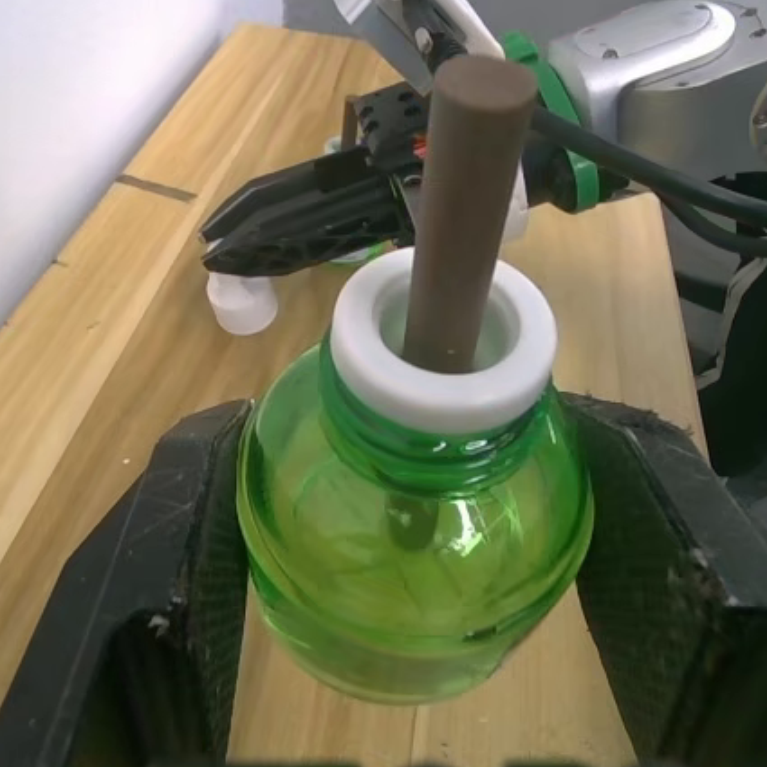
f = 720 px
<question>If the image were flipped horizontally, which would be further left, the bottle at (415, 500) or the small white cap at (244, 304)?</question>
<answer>the bottle</answer>
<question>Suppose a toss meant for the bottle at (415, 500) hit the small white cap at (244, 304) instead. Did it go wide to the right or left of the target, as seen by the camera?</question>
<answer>left</answer>
